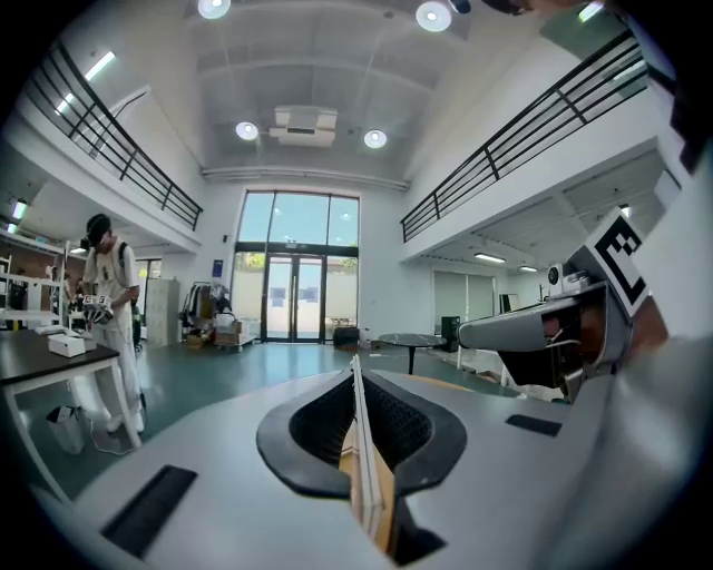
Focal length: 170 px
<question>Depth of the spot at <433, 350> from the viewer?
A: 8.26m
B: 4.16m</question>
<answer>B</answer>
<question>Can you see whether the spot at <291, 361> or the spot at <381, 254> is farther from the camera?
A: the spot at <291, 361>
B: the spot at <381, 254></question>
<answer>B</answer>
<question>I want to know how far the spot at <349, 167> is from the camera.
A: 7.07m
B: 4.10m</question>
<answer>B</answer>
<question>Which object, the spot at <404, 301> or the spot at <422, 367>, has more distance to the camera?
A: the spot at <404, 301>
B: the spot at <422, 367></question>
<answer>A</answer>
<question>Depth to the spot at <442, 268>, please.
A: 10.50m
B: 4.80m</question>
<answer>B</answer>
